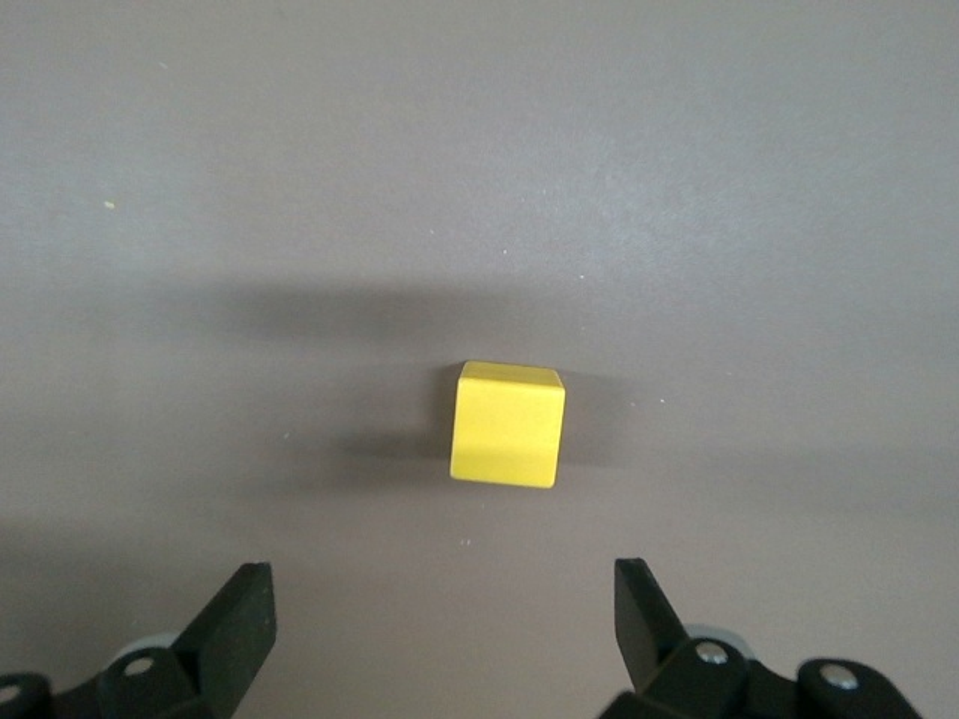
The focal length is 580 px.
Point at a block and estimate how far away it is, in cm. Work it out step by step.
Location: (510, 423)
Opposite edges: (454, 419), (562, 430)
Size in the image = sqrt((562 - 454)**2 + (430 - 419)**2) = 109 px
True size ~ 5.0 cm
Depth = focal length * true size / size in the image = 580 * 5.0 / 109 = 26.6 cm
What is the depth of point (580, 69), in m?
0.290
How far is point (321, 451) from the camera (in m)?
0.329
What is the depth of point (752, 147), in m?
0.294
